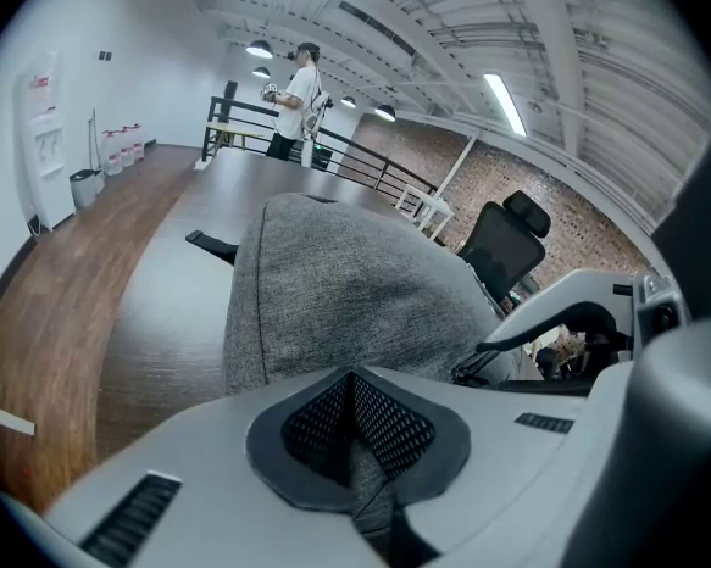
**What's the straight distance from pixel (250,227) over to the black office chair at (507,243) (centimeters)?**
134.1

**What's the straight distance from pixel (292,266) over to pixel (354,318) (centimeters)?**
5.7

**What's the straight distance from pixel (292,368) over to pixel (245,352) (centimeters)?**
2.8

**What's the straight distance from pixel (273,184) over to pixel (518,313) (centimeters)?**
54.3

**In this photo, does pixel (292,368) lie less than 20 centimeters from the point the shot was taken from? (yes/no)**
Yes

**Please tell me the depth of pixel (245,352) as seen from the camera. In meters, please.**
0.094

